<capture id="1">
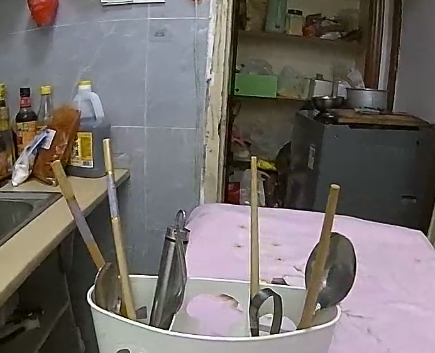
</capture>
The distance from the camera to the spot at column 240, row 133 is 2166 millimetres.
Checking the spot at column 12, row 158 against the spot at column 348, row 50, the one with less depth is the spot at column 12, row 158.
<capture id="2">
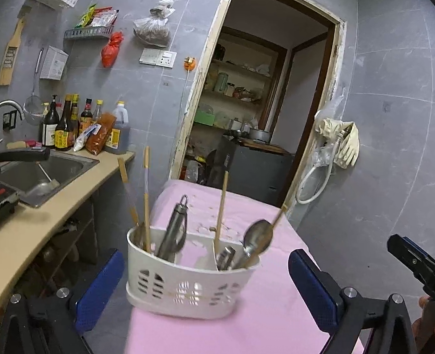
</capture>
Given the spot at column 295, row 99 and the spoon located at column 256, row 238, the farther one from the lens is the spot at column 295, row 99.
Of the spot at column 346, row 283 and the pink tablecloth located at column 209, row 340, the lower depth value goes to the pink tablecloth located at column 209, row 340.
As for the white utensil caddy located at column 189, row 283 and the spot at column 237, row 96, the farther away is the spot at column 237, row 96.
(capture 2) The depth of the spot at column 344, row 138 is 846 millimetres.
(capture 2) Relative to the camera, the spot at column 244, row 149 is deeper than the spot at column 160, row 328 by 1157 millimetres.
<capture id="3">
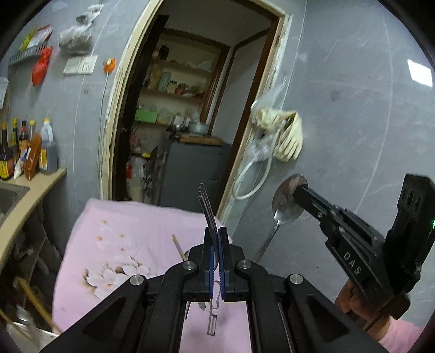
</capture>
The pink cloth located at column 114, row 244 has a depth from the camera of 369 millimetres.
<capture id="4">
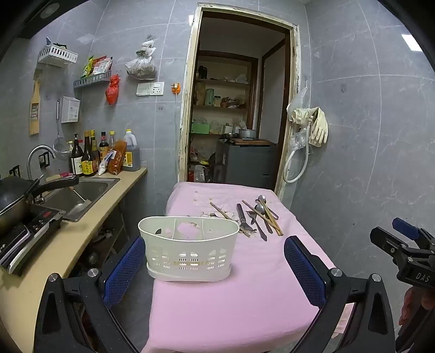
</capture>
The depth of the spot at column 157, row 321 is 213 millimetres.
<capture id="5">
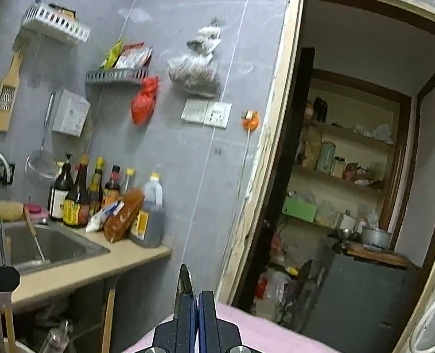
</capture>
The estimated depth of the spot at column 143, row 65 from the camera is 1007 millimetres.
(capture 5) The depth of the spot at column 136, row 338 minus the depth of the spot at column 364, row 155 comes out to -1011 millimetres.
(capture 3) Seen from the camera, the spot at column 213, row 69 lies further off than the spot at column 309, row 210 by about 1517 millimetres.
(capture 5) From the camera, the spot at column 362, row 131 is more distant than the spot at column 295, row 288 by 301 millimetres.
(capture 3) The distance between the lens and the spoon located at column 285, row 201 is 163 millimetres.
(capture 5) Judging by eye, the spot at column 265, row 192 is 919 millimetres from the camera.
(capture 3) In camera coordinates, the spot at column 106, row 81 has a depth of 488 millimetres.
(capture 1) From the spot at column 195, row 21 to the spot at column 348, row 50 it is 1534 millimetres.
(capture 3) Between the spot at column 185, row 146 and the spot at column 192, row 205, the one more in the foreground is the spot at column 185, row 146.
